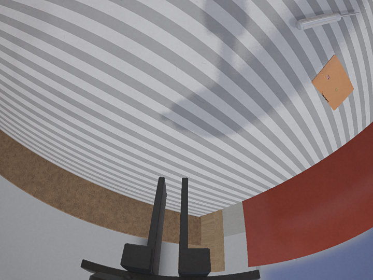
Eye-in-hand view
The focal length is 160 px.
How much extra distance from the camera does point <294, 214> have compared with point <145, 11>? Answer: roughly 400 mm
What's the z-distance of the screwdriver at <320, 20> from the camera? Answer: roughly 90 mm
Distance from the screwdriver at <320, 20> to the card at <333, 83>? Answer: roughly 98 mm
How far is the card at <333, 83> from me, looking through this camera? Answer: roughly 148 mm
For this image, determine the depth of point <70, 98>. Answer: roughly 187 mm
Distance from camera: which is greater, point <206, 28> or point <166, 231>? Answer: point <166, 231>
At what distance from the camera does point <297, 196> appear? Answer: roughly 546 mm
